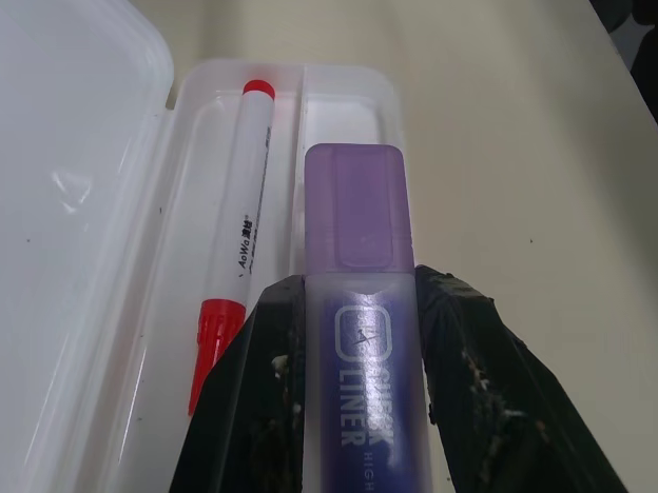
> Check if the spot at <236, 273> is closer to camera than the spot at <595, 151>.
Yep
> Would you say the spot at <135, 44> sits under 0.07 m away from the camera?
Nope
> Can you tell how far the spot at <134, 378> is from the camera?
0.120 m
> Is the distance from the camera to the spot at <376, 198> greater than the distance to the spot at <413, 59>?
Nope
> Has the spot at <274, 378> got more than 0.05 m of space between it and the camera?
Yep
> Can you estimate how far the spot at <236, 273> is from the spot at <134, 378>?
0.043 m
